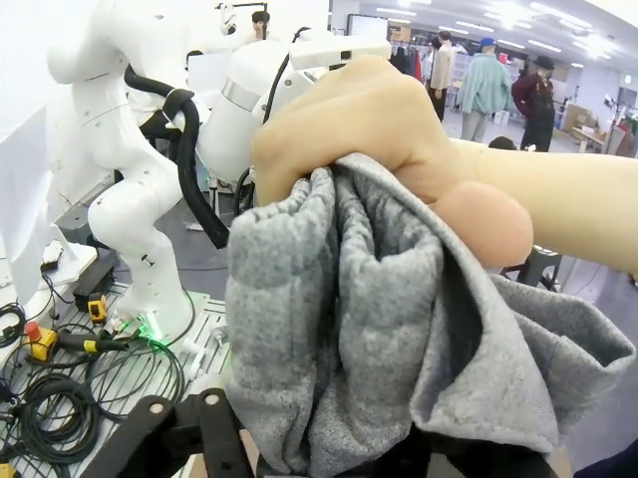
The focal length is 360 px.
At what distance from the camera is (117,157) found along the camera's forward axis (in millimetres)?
623

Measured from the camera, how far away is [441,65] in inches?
173.92

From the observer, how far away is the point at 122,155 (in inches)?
24.51

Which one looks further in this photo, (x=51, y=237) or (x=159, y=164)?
(x=51, y=237)

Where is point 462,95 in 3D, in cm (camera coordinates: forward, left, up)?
(338.4, -149.9, 164.0)

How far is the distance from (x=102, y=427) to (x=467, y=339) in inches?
30.55

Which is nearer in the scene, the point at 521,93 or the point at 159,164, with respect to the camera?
the point at 159,164

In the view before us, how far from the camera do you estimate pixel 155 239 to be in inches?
26.96

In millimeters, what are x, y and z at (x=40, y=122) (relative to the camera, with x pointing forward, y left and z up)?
(791, 833, 377)

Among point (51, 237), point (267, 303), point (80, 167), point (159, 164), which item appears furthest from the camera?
point (80, 167)

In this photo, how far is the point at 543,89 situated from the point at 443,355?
4.17m

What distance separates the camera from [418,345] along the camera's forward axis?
7.9 centimetres

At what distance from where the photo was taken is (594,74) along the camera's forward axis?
180.69 inches

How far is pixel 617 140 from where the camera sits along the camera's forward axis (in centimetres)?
347.2

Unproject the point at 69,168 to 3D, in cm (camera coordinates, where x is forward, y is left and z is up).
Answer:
(263.2, 226.0, 72.7)

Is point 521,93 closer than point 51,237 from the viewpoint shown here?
No

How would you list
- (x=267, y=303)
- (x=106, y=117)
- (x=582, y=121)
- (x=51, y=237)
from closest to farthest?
1. (x=267, y=303)
2. (x=106, y=117)
3. (x=51, y=237)
4. (x=582, y=121)

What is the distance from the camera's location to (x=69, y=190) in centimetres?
266.9

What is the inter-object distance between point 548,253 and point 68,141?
3.82 meters

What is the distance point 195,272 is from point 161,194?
1.86m

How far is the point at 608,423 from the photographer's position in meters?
1.28

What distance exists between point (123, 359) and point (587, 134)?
6.41 metres

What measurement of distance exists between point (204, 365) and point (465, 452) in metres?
0.76
